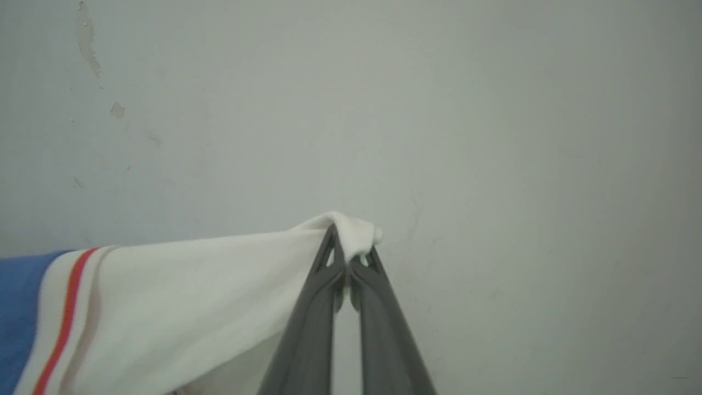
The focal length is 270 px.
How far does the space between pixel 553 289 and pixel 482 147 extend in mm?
210

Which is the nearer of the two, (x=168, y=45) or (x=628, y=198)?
(x=168, y=45)

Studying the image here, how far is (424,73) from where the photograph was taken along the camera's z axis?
0.939ft

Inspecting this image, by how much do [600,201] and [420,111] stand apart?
25.3 cm

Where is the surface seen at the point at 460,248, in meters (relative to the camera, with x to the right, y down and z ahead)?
(0.134, 0.063, 0.323)

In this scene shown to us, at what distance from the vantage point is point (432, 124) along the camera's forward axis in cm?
29.6

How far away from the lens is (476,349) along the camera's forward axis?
1.153ft

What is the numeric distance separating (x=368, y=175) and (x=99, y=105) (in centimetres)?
30.7

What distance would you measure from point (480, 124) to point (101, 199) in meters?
0.44

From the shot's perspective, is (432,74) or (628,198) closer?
(432,74)

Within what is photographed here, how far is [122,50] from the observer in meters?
0.28

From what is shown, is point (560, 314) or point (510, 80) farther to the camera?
point (560, 314)

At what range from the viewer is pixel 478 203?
314 mm

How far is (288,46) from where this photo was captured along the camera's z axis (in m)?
0.28

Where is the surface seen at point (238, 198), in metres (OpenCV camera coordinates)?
(-0.125, 0.003, 0.308)

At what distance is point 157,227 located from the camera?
312 millimetres

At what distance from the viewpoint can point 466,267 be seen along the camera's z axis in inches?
12.91

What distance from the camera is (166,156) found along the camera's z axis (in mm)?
298

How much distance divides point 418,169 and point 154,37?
0.32 m

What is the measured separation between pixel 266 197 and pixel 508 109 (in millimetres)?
287

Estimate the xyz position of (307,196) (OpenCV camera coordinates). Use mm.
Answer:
(-47, 0, 308)
